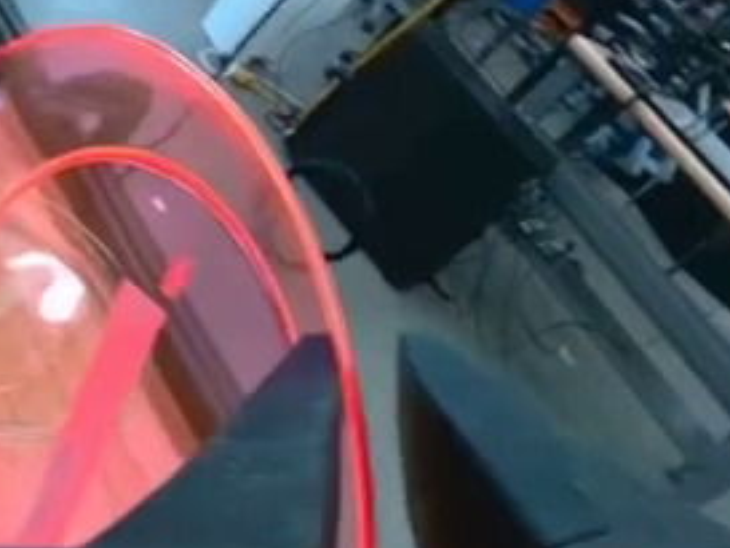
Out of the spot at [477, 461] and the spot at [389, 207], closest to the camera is the spot at [477, 461].
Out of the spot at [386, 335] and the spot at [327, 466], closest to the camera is the spot at [327, 466].
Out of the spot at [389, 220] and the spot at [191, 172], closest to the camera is the spot at [191, 172].
